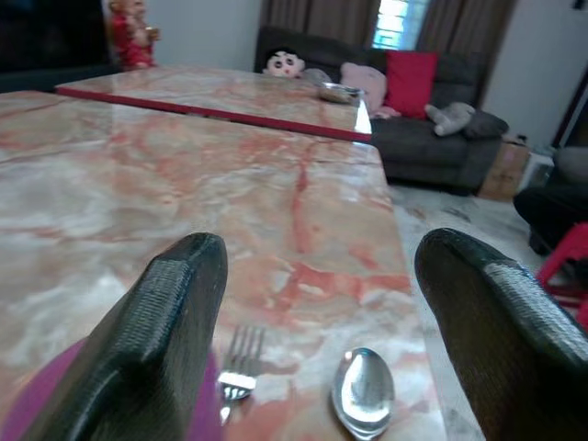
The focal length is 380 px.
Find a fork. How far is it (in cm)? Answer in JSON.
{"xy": [241, 363], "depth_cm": 26.5}
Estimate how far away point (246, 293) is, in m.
0.335
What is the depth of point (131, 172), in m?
0.540
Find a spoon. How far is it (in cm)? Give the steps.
Position in the image: (365, 400)
Opposite edges: (331, 394), (393, 394)
Size in pixels = 393 − 331 = 62 px
Actual size ≈ 4.1 cm
Distance from the camera = focal length × actual size ÷ size in pixels = 380 × 4.1 ÷ 62 = 25.1 cm
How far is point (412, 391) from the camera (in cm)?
26.3
